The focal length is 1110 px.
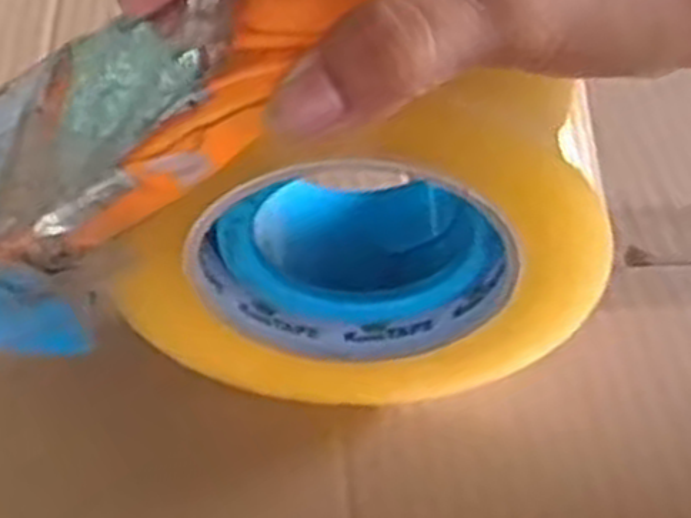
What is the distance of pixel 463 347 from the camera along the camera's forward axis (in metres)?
0.293

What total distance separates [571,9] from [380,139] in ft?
0.158

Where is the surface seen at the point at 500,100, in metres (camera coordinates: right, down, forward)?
(0.032, -0.033, 0.230)

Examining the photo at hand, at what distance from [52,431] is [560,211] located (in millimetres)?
155

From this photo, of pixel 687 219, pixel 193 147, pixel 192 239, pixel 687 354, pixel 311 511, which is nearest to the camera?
pixel 193 147

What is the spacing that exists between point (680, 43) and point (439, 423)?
5.15 inches

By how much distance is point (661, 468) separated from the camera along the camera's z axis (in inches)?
12.26

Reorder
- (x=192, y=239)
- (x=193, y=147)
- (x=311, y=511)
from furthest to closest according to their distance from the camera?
(x=311, y=511) → (x=192, y=239) → (x=193, y=147)

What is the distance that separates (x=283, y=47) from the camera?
231 millimetres

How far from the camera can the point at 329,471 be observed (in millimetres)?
308

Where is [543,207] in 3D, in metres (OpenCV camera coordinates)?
(0.044, -0.012, 0.250)

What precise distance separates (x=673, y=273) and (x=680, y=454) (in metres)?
0.067

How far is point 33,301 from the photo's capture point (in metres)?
0.271

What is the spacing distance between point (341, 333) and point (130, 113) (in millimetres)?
93

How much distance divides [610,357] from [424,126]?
0.130 meters

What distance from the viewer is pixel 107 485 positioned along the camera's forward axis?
30.2 centimetres

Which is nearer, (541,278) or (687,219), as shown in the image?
(541,278)

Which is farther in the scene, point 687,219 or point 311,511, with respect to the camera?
point 687,219

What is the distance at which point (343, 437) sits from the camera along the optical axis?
0.313 m

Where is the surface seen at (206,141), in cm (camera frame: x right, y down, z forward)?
(-2.9, -2.5, 23.3)

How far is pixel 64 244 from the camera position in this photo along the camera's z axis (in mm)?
256

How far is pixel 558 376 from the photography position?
1.068 feet

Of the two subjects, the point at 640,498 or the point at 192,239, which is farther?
the point at 640,498
